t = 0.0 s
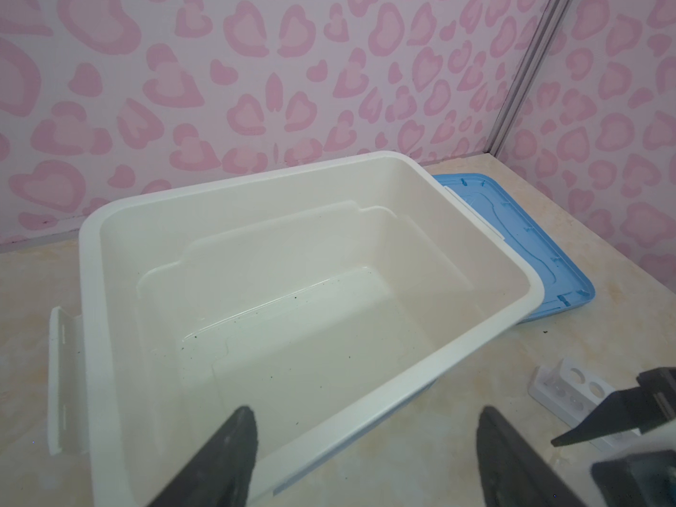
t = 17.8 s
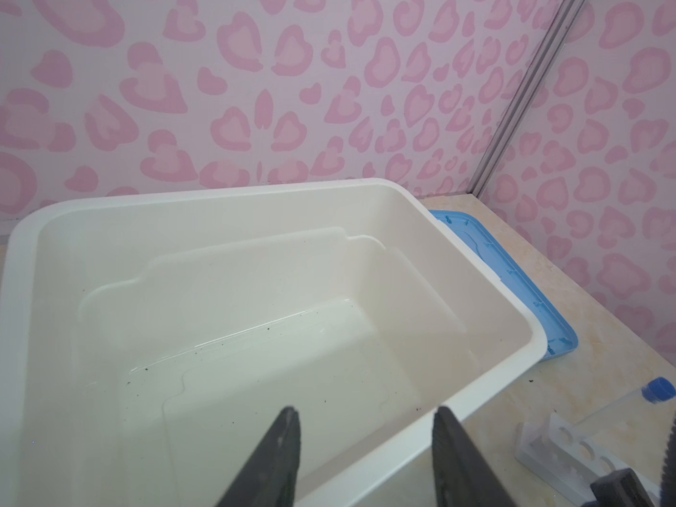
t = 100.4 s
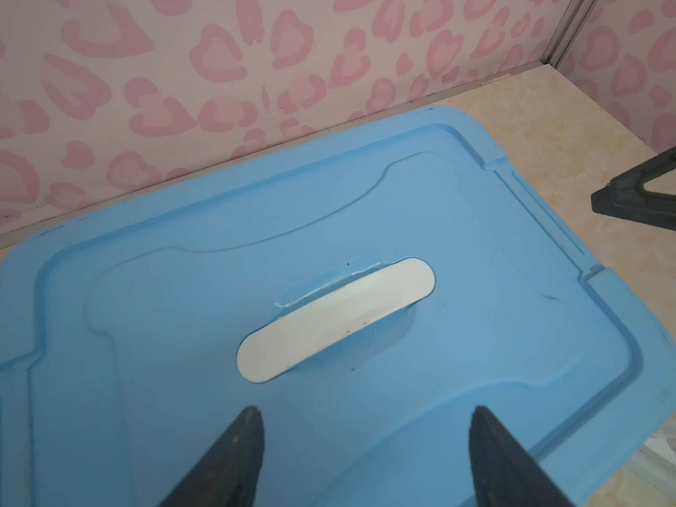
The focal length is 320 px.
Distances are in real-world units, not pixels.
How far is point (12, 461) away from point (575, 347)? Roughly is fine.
276 mm
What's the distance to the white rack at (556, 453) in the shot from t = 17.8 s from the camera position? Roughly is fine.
318 mm
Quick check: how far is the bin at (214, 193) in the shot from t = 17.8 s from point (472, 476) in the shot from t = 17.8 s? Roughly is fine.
267 mm
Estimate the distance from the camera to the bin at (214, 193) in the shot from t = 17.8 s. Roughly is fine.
279 mm
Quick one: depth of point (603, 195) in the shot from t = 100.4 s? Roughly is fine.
238 mm
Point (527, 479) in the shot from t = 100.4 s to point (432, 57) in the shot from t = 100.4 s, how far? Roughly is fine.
573 mm
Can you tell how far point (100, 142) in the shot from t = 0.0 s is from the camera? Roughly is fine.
444 mm
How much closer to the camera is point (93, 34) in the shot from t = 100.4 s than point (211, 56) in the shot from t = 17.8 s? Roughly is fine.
98 mm
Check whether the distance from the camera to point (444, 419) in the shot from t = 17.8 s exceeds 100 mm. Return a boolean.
false
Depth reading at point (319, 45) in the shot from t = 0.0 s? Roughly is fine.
484 mm
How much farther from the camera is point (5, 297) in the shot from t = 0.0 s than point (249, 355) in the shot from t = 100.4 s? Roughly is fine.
234 mm
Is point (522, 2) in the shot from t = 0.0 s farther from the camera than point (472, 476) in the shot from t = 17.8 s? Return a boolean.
true
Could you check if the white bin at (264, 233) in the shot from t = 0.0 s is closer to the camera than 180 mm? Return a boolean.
false
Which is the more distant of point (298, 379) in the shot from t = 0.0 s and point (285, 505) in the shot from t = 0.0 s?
point (298, 379) in the shot from t = 0.0 s
